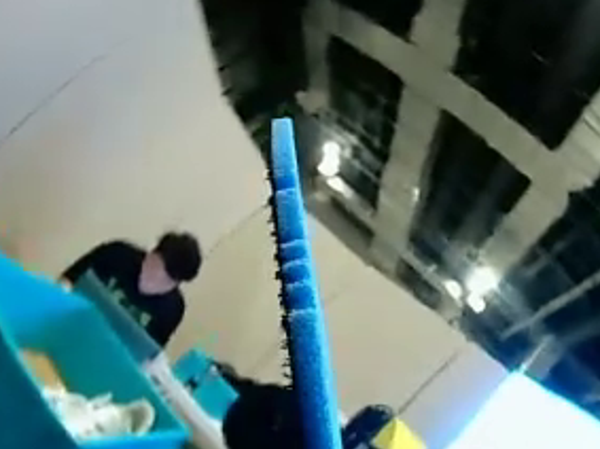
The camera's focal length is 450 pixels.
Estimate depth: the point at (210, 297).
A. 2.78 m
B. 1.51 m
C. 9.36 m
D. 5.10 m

A.

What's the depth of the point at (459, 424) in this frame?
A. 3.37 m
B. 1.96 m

B.

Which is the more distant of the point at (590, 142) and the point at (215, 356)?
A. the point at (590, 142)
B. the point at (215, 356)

A.

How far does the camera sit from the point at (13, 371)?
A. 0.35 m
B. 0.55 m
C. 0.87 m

A.

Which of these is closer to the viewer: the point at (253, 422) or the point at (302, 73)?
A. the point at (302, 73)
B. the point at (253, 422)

B.

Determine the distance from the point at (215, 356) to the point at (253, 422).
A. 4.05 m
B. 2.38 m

B.

